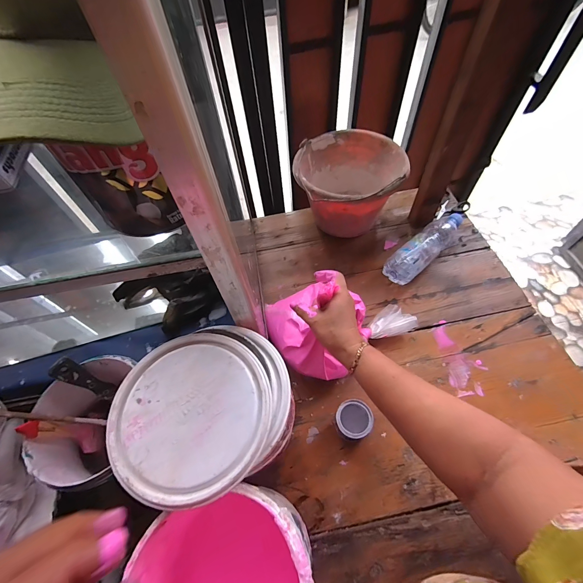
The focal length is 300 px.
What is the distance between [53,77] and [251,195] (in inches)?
28.26

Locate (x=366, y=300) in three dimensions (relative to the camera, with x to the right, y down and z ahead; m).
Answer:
(0.163, 0.020, 0.651)

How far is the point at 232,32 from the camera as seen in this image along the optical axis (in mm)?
566

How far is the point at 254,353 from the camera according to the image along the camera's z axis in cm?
37.2

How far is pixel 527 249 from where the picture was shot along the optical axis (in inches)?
58.84

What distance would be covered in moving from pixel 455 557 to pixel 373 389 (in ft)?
0.891

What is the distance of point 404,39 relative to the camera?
0.641 m

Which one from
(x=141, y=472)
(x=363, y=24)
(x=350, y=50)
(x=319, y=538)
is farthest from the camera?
(x=350, y=50)

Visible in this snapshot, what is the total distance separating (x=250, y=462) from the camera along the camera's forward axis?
0.309 meters

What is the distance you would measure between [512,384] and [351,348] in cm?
35.1

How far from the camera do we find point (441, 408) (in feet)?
1.117

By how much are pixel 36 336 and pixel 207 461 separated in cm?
115.0

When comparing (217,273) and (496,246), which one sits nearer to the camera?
(217,273)

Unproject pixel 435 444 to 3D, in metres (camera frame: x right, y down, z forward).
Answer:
(0.162, 0.172, 0.338)

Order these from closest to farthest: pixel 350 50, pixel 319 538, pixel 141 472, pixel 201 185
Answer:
pixel 201 185 → pixel 141 472 → pixel 319 538 → pixel 350 50

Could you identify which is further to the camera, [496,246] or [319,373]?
[496,246]

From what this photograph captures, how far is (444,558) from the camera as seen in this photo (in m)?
0.416

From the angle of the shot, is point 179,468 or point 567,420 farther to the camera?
point 567,420

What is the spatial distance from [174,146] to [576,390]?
71.5 centimetres

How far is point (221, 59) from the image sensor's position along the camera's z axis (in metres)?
0.607

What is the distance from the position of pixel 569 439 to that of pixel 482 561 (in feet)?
0.787

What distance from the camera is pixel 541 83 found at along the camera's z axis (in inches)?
27.92

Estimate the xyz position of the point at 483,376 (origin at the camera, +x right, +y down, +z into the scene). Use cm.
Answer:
(34.8, 15.5, 54.6)
